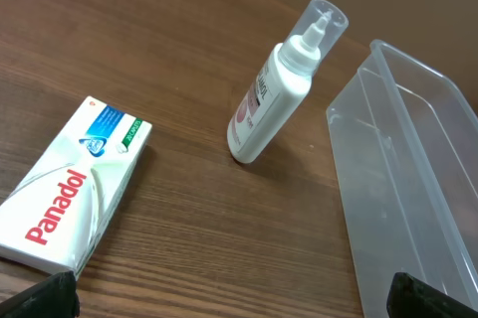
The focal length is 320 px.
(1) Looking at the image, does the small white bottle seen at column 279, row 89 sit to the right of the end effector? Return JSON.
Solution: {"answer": true}
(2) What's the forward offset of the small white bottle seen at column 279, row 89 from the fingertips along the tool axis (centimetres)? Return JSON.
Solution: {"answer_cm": 16.6}
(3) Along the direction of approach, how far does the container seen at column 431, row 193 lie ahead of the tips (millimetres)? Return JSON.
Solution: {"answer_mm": 130}
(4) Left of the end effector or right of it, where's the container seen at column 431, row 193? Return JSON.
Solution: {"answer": "right"}
